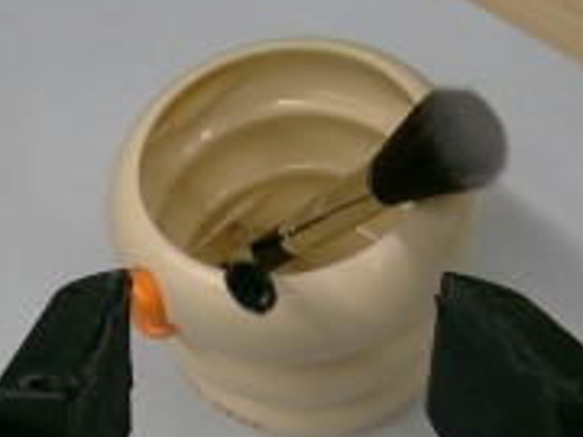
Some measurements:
point (x=56, y=383) depth (from camera)	2.7 inches
Distance (point (x=202, y=4), point (x=147, y=72))	2.1 inches
range to point (x=202, y=4)	15.0 inches
depth order point (x=503, y=318) vs point (x=565, y=79) - farther	point (x=565, y=79)
lens-to-point (x=322, y=335) distance	6.7 inches
3D dist point (x=322, y=335) to point (x=565, y=79)	8.2 inches
3D dist point (x=56, y=383) to point (x=503, y=318)	2.1 inches
